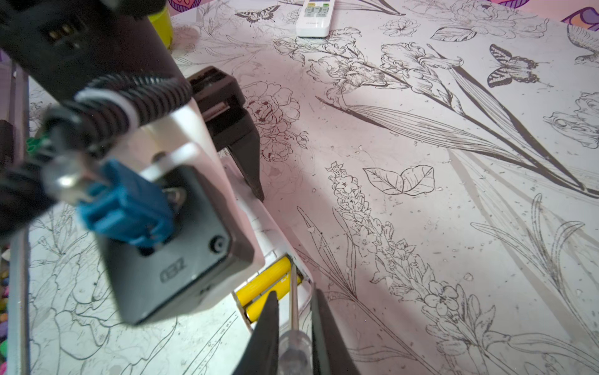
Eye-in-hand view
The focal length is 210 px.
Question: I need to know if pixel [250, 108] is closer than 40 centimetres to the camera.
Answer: Yep

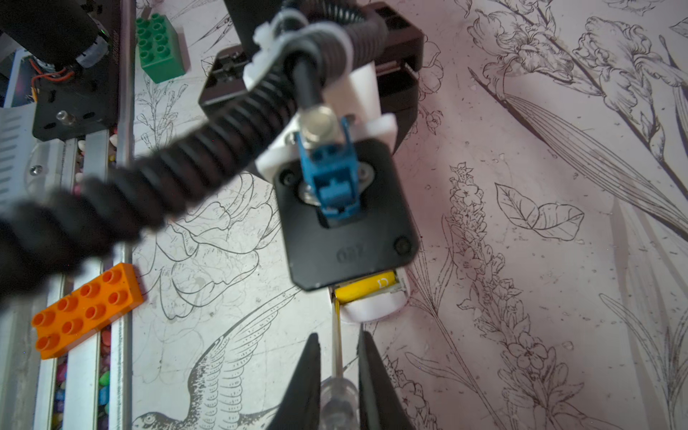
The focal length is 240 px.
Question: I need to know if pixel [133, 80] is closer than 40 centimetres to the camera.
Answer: Yep

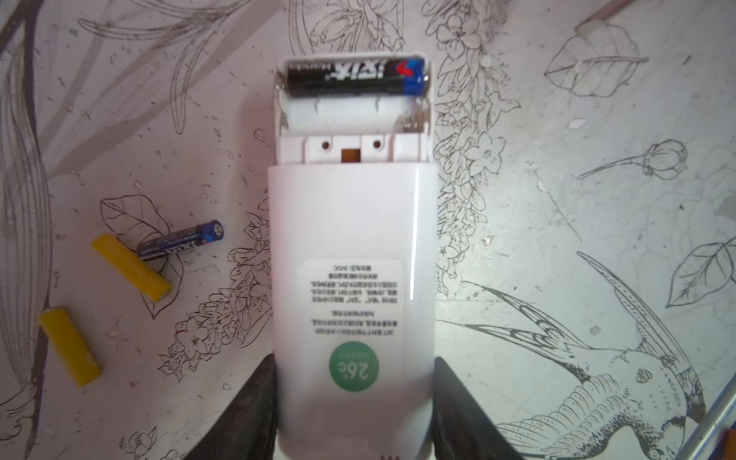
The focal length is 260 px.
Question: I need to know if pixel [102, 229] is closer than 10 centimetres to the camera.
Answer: Nope

